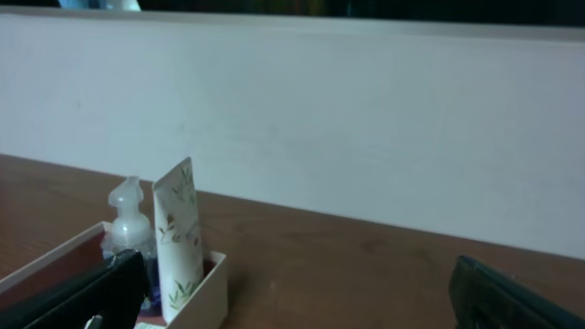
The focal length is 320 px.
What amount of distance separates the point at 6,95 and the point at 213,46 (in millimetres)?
599

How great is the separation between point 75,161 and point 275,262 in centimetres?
61.9

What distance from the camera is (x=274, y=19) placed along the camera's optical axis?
0.595m

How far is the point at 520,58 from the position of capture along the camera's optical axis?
480 millimetres

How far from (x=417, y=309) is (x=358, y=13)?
1.647 ft

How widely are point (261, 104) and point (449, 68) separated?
1.089 ft

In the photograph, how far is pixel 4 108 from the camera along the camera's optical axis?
806 millimetres

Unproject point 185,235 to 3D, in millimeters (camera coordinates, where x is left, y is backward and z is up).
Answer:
(109, -322, -73)

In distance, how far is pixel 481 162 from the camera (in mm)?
544

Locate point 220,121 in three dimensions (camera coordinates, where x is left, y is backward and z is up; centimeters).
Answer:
(14.6, -64.7, 8.8)

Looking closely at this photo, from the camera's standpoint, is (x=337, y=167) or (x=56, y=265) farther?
(x=337, y=167)

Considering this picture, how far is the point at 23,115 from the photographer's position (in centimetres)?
79.5

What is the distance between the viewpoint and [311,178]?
2.093ft

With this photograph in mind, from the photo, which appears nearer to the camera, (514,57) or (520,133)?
(514,57)

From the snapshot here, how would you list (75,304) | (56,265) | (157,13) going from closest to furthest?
(75,304) < (56,265) < (157,13)

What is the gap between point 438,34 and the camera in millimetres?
500

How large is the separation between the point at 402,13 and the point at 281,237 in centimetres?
45.7

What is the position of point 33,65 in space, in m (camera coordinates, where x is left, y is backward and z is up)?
(0.602, -0.733, 0.230)

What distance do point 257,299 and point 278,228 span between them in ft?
0.577

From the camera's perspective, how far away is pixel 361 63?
1.771 feet

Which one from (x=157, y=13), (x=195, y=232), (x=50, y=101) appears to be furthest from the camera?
(x=50, y=101)

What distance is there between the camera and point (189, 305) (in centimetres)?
31.0

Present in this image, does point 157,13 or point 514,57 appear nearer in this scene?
point 514,57
